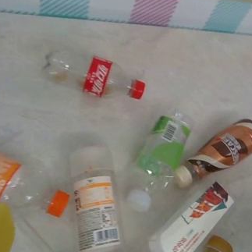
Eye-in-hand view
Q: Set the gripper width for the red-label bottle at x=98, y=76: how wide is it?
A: 3.3 cm
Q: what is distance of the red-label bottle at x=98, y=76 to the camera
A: 46.6 cm
